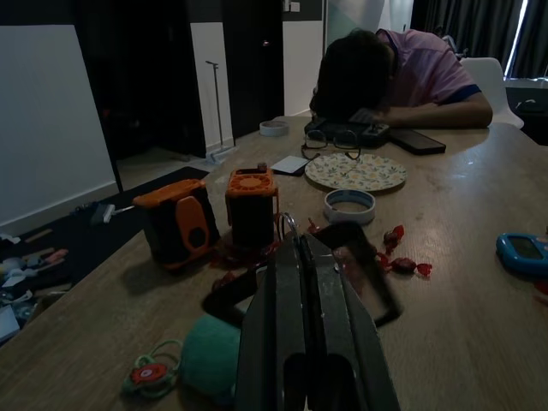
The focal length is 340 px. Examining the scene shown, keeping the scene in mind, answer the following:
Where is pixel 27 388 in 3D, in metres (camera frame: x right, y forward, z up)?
(-0.207, 0.289, -0.154)

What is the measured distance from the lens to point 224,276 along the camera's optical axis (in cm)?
40.4

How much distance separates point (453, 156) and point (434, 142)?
0.192 ft

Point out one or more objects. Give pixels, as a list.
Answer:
- thin metal ring (290, 223)
- black-framed panel (360, 274)

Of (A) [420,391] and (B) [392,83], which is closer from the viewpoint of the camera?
(A) [420,391]

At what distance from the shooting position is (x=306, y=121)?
1011 mm

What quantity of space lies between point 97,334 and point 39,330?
0.062m

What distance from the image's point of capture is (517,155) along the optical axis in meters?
0.735

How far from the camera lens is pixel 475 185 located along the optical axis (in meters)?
0.613

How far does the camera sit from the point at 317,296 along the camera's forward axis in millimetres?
78

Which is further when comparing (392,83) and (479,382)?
(392,83)

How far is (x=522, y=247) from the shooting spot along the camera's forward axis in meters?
0.407

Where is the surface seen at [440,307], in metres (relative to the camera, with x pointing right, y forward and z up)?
(0.177, 0.359, -0.107)

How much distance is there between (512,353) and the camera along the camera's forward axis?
0.308 metres

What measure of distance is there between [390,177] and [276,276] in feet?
1.961

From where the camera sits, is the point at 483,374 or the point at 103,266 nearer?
the point at 483,374

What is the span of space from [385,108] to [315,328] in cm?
96.4

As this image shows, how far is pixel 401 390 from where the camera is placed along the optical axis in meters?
0.281
